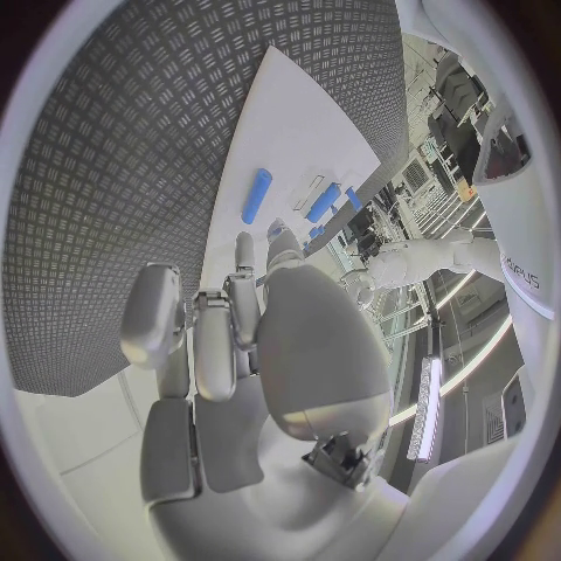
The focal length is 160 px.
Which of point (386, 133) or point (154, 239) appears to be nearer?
point (154, 239)

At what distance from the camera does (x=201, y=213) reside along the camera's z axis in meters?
0.13

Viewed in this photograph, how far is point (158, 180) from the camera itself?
3.16 inches

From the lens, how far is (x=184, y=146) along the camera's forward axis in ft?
0.25

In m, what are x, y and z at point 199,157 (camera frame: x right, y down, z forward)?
(-0.053, -0.069, 0.089)

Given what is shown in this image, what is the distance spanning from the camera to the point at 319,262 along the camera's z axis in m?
1.42

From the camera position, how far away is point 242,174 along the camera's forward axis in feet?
0.40

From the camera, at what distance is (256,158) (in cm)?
11.6

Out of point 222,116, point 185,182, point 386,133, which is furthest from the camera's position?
point 386,133

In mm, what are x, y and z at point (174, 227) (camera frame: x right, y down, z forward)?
(-91, -39, 122)

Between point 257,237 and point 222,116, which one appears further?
point 257,237

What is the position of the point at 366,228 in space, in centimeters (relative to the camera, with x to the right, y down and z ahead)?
(113.6, -52.2, 174.3)

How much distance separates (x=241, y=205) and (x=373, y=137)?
9.16 inches

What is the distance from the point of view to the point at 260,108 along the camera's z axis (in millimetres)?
80

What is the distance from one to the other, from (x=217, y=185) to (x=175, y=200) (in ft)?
0.12

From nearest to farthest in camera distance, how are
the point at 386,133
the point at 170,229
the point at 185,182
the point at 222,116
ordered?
the point at 222,116 → the point at 185,182 → the point at 170,229 → the point at 386,133

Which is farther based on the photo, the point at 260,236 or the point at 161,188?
the point at 260,236

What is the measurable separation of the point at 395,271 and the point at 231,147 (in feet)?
1.49

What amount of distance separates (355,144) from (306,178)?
0.09 m

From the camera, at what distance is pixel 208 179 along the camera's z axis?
0.358ft

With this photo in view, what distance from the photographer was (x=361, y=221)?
174.9 centimetres

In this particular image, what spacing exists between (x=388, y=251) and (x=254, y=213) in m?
0.42

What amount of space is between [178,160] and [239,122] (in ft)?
0.15
